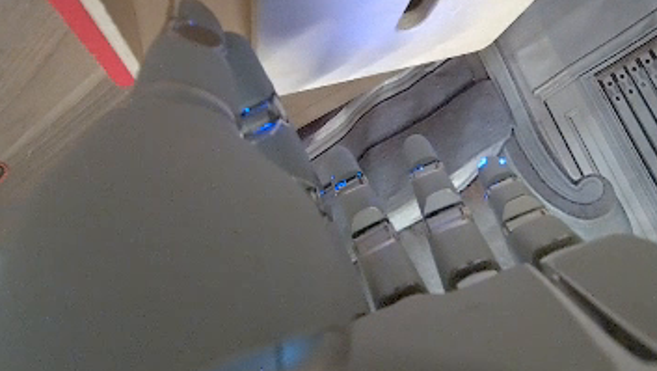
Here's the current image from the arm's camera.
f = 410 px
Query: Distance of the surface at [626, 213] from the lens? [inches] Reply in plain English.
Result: The depth of the surface at [626, 213] is 17.4 in.
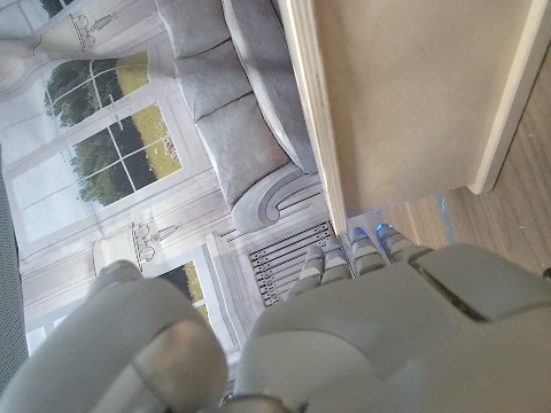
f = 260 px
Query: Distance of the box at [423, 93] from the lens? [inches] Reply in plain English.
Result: The depth of the box at [423, 93] is 4.9 in.
